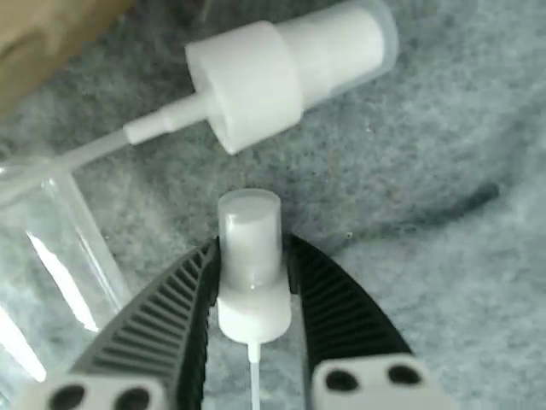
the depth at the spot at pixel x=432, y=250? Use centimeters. roughly 13.4 cm
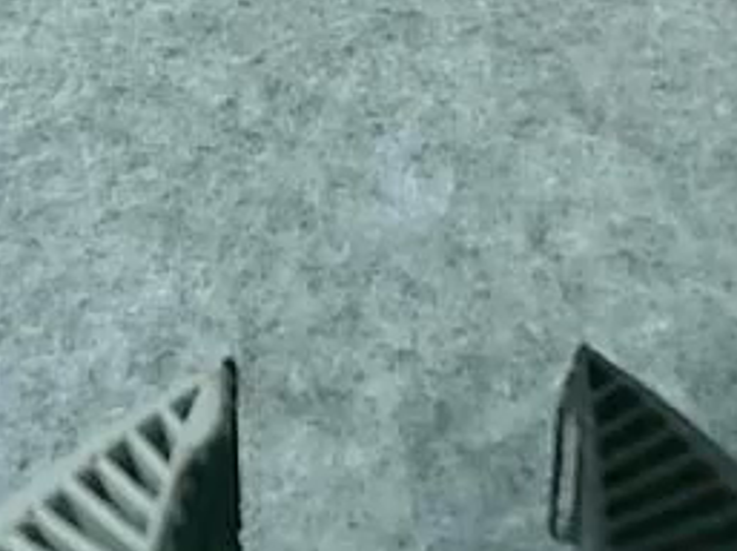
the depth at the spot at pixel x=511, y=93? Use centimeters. roughly 20.4 cm
